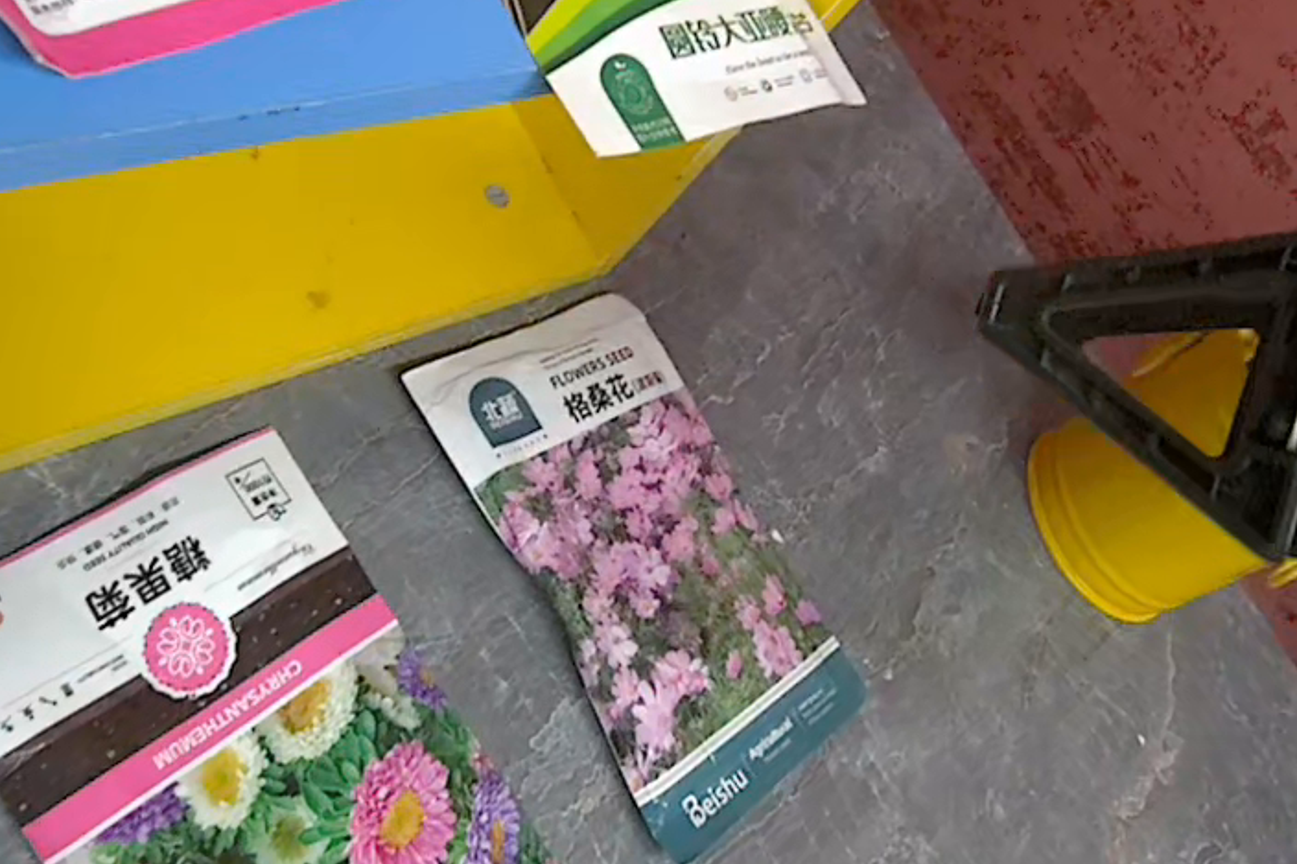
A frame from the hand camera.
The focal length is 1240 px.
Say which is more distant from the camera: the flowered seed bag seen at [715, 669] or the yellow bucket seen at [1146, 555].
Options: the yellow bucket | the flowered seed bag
the yellow bucket
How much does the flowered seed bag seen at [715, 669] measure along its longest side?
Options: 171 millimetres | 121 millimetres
171 millimetres
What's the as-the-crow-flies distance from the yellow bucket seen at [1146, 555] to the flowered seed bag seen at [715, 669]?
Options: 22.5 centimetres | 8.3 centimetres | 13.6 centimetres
22.5 centimetres
